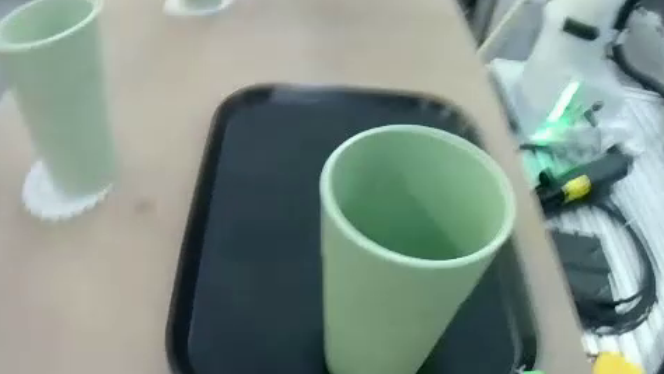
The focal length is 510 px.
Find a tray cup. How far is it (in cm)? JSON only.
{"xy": [411, 261], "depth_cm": 19.4}
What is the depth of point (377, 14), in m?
0.698
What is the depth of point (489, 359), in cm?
34.8
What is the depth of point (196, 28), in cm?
60.4
